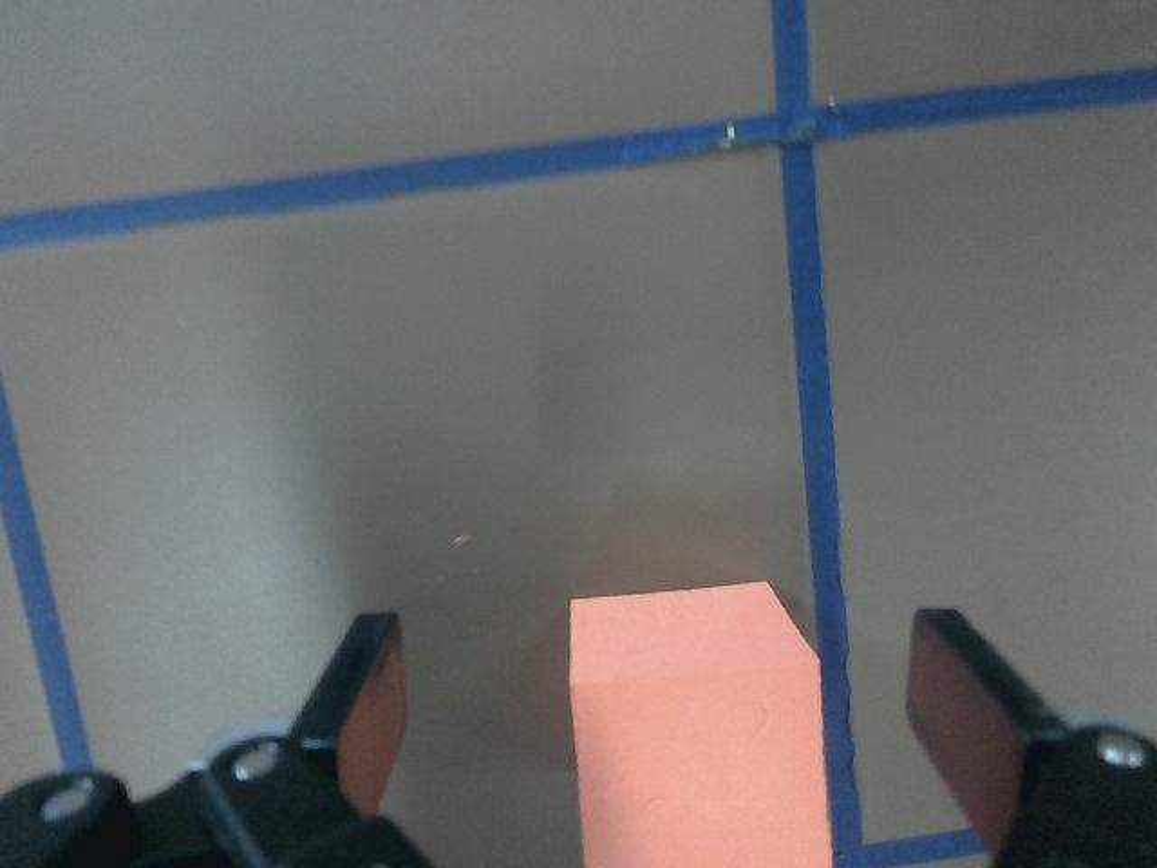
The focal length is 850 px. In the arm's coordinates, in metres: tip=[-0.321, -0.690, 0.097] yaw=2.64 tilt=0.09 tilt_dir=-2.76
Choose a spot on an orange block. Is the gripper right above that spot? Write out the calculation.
Orange block: pixel (693, 682)
Going straight down, the gripper lands at: (621, 515)
Offset right in the picture ~ 0.013 m
Offset up in the picture ~ -0.028 m
Picture right, in the arm's axes = (cos(yaw), sin(yaw)) = (cos(2.64), sin(2.64)) = (-0.877, 0.481)
Picture up, in the arm's axes = (-sin(yaw), cos(yaw)) = (-0.481, -0.877)
Move = offset right * picture right + offset up * picture up = 0.013 * (-0.877, 0.481) + (-0.028) * (-0.481, -0.877) = (0.002, 0.031) m
New position = tip + move = (-0.321, -0.690) + (0.002, 0.031) = (-0.319, -0.659) m
Length of the move = sqrt(0.002**2 + 0.031**2) = 0.031 m
Lined up (within 0.02 m)? 0.031 >= 0.02, so no
